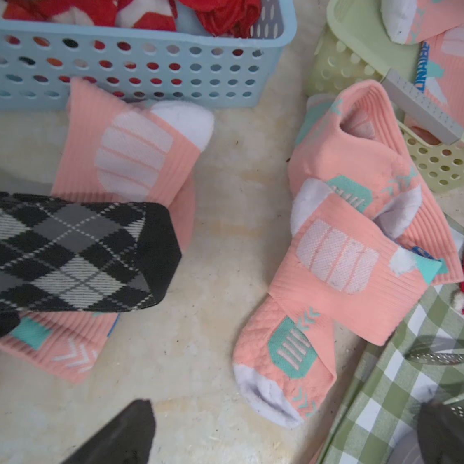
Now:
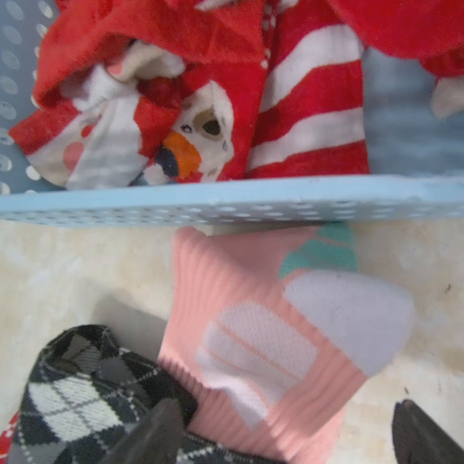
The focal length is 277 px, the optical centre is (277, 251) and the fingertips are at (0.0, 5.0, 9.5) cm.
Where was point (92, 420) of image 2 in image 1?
out of view
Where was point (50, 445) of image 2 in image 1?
out of view
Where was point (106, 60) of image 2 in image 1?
out of view
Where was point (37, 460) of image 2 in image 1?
out of view
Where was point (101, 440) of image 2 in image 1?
[11, 245]
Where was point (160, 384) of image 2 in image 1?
[60, 202]
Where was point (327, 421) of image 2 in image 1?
[184, 182]
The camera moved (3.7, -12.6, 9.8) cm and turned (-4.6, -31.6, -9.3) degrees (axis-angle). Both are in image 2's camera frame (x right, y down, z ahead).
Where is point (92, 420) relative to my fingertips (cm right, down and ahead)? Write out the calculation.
Match in image 1: out of view, so can't triangulate
Depth ≈ 13.5 cm
Right of the camera ≈ -9.1 cm
Down from the camera ≈ 7.7 cm
Offset = (right, down, depth) - fingertips = (-9.1, 7.7, 13.5) - (0.0, 5.0, 9.5) = (-9.1, 2.7, 4.0) cm
Is that point where the fingertips would close? no
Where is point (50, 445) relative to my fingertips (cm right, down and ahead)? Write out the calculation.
Match in image 1: out of view, so can't triangulate
Depth ≈ 13.7 cm
Right of the camera ≈ -11.3 cm
Down from the camera ≈ 9.0 cm
Offset = (right, down, depth) - fingertips = (-11.3, 9.0, 13.7) - (0.0, 5.0, 9.5) = (-11.3, 4.0, 4.2) cm
Is that point where the fingertips would close? no
